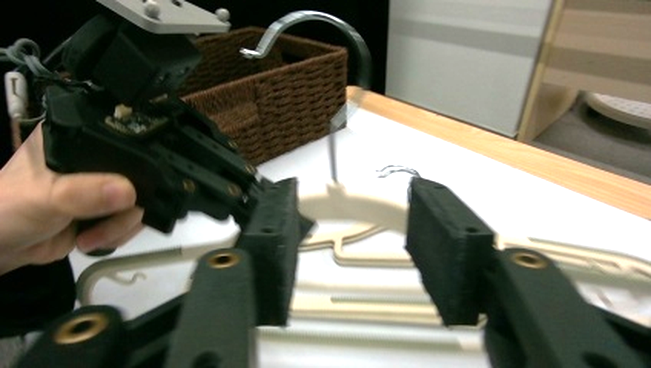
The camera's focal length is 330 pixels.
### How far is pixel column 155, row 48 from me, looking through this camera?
Pixel column 155, row 48 sits about 16.2 centimeters away.

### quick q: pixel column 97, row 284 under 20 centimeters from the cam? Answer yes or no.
no

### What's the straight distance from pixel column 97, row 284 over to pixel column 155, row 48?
That's roughly 26.0 centimeters.

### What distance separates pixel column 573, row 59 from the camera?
Pixel column 573, row 59 sits about 118.2 centimeters away.

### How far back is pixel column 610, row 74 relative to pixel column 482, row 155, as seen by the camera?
Pixel column 610, row 74 sits 65.6 centimeters further back.

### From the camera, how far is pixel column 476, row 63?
Maybe 142.4 centimeters.

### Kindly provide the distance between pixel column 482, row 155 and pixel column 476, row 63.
Around 115.3 centimeters.

